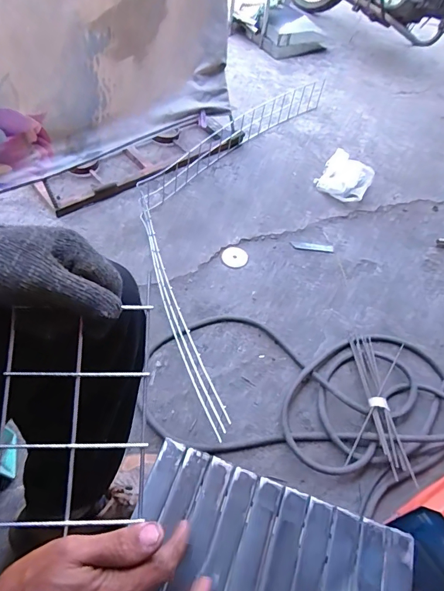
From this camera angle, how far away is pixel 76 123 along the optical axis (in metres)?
1.034

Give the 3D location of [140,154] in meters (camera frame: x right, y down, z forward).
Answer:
(-0.255, -0.443, 1.250)

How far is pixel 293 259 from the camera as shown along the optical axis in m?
1.098

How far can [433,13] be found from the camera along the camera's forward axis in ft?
5.535

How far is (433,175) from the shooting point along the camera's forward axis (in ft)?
4.566

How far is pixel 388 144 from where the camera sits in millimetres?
1479

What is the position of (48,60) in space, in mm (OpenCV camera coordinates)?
(-374, -506, 855)

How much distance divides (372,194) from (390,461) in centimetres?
83.9

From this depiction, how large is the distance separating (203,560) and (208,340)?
587mm

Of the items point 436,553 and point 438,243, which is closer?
point 436,553

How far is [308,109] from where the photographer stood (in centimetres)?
157.9

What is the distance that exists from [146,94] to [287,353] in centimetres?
84.7

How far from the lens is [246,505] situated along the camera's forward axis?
1.231ft

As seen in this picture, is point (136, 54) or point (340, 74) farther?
point (340, 74)

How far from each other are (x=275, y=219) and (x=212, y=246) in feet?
0.732

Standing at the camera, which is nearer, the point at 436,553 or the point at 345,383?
the point at 436,553

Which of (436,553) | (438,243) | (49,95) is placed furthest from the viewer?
(438,243)

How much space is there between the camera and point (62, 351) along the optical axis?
0.322 meters

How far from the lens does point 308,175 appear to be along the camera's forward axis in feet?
4.344

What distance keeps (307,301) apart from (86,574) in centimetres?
82.4

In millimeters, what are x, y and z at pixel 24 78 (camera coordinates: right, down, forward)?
(-423, -464, 850)

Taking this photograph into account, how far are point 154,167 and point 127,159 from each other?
0.347 feet

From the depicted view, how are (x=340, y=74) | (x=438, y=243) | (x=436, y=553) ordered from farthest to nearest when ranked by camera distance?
(x=340, y=74)
(x=438, y=243)
(x=436, y=553)
